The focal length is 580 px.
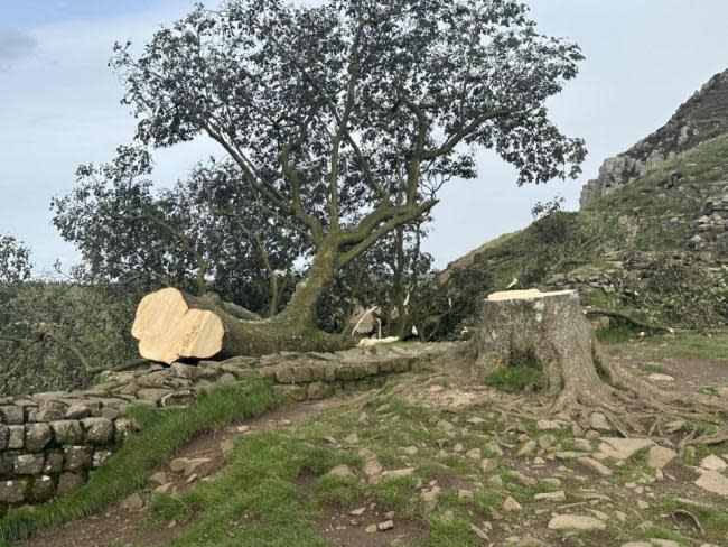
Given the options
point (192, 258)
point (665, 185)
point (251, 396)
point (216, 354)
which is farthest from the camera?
point (665, 185)

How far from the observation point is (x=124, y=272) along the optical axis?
61.0 feet

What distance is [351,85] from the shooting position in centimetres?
1719

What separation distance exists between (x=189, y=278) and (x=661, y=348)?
1402 cm

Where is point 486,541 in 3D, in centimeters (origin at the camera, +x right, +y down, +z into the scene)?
(104, 228, 488)

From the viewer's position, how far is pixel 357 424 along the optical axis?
7.73 meters

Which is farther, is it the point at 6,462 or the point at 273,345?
the point at 273,345

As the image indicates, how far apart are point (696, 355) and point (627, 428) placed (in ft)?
21.5

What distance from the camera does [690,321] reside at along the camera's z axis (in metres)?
16.3

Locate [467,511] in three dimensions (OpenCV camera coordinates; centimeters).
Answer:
(95, 218, 528)

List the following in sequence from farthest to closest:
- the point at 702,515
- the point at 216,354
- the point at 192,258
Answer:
the point at 192,258
the point at 216,354
the point at 702,515

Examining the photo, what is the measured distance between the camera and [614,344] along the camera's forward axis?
1518cm

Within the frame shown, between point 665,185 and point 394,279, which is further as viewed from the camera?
point 665,185

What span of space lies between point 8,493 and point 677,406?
28.7ft

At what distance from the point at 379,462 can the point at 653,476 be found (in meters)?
2.90

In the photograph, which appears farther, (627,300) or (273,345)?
(627,300)

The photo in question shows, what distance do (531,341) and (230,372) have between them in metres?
4.86

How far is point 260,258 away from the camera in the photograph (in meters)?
19.8

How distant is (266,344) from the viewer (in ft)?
38.8

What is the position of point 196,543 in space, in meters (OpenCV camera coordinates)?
(-1.57, 2.52, 5.39)

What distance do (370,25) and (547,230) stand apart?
17810 mm

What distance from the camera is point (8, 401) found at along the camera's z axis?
7.37m

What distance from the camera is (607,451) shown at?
6.64 metres
